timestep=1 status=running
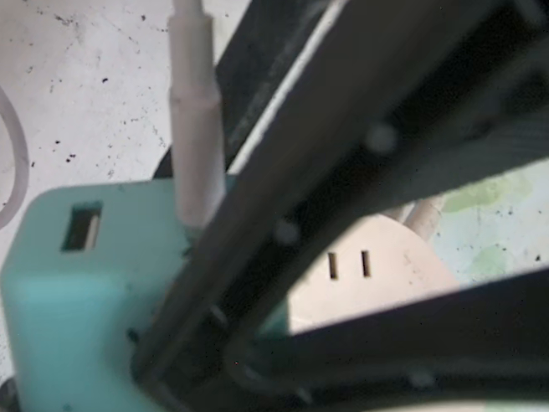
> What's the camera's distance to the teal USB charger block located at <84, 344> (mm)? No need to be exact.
78 mm
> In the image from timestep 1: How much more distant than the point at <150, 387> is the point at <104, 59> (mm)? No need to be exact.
118 mm
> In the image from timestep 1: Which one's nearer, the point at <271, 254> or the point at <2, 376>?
The point at <271, 254>
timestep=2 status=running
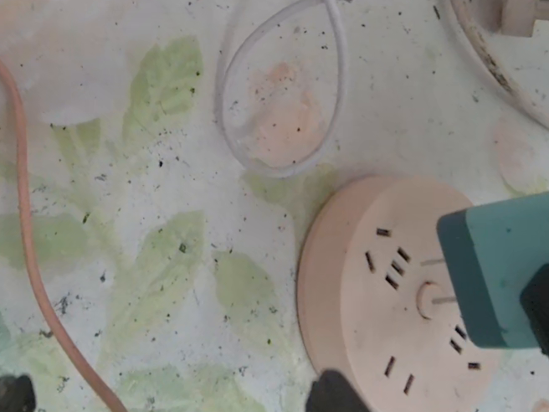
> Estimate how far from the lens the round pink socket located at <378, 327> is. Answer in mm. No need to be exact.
259 mm
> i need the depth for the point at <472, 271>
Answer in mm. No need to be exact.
203 mm
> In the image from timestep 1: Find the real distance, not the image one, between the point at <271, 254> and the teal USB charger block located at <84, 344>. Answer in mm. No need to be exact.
32 mm
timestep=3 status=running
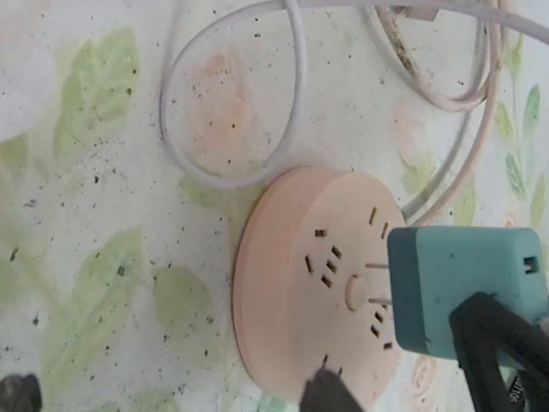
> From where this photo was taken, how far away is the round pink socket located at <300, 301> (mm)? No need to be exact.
244 mm
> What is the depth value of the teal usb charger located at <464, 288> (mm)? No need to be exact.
211 mm
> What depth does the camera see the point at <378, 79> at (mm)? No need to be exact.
336 mm
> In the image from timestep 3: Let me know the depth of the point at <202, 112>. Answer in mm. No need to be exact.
233 mm
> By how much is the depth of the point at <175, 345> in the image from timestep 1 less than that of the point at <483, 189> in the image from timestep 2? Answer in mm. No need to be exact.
272 mm
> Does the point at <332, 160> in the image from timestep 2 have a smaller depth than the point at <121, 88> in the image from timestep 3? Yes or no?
No
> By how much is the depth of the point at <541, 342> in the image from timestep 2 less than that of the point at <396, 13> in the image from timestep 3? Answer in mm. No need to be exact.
161 mm
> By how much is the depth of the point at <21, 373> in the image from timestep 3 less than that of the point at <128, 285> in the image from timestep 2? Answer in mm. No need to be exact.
41 mm
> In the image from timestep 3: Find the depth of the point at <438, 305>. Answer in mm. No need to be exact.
215 mm
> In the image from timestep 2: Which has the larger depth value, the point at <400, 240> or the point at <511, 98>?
The point at <511, 98>
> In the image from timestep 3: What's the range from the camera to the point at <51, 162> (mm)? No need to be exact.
182 mm
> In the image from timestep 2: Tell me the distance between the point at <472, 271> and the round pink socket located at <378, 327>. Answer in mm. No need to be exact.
66 mm
